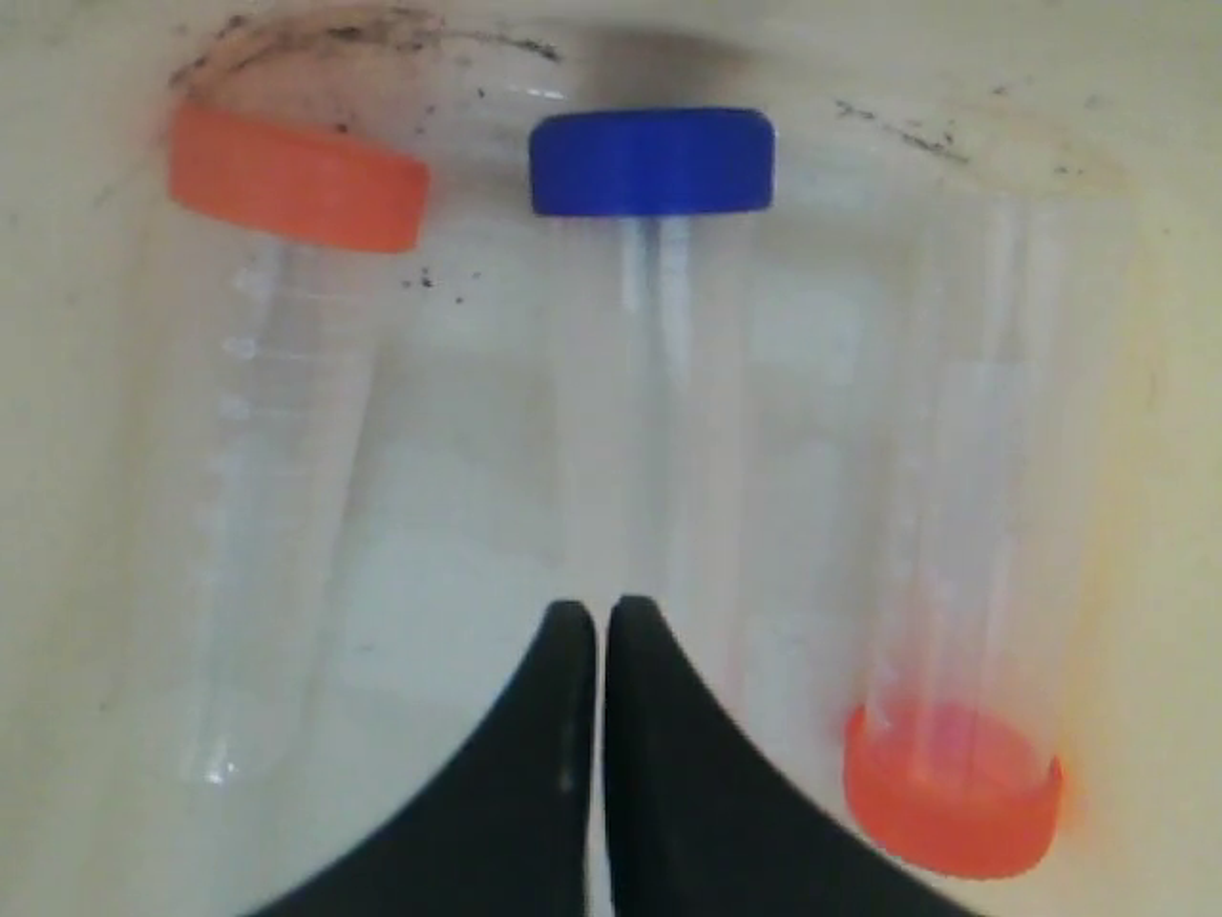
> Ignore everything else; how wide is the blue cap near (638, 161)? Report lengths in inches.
0.5 inches
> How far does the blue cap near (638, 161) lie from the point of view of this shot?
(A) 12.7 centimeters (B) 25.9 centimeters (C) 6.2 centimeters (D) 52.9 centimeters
A
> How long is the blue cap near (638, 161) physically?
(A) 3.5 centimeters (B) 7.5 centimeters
A
